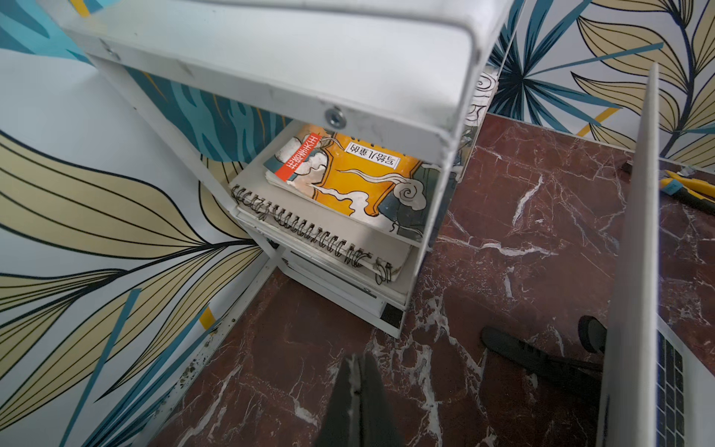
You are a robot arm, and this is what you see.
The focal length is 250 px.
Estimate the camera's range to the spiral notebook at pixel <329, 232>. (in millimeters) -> ~224 millimetres
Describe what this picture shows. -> A white shelf holding a colourful book and a spiral-bound pad stands on a reddish-brown marbled surface, with an open laptop to the right and leaf-patterned walls behind.
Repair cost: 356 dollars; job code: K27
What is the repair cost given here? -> 356 dollars
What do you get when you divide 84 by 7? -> Dividing 84 by 7 gives 12.
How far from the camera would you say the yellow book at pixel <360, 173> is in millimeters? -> ~244 millimetres
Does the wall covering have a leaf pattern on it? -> Yes, the wall covering is decorated with large leaves.
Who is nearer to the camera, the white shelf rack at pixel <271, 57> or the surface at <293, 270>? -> the white shelf rack at pixel <271, 57>
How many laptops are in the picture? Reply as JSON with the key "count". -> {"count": 1}
